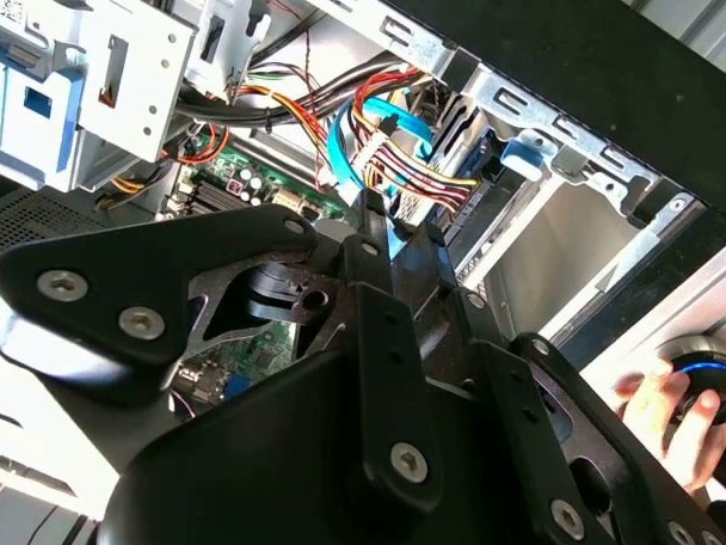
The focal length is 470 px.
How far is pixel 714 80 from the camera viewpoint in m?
0.157

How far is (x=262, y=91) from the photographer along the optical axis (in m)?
0.297

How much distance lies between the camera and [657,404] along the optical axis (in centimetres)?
40.9

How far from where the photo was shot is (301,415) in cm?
7.3

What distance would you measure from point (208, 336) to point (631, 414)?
0.444 m

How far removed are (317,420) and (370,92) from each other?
169mm

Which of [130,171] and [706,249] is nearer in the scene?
[706,249]

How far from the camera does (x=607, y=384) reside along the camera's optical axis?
0.469 meters

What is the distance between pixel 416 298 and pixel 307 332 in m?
0.038

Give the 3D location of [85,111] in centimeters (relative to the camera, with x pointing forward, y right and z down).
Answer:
(20.0, -11.9, -6.9)

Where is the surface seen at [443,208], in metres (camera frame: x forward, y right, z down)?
(0.223, 0.038, -0.030)

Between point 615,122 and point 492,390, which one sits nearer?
point 492,390

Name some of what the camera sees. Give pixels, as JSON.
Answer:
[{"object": "blue ring", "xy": [702, 366]}]

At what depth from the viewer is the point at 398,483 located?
6.1 centimetres

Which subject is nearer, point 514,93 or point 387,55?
point 514,93

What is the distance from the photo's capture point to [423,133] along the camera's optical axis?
0.828ft

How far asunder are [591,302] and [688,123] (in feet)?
0.278

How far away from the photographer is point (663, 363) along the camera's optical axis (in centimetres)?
42.1
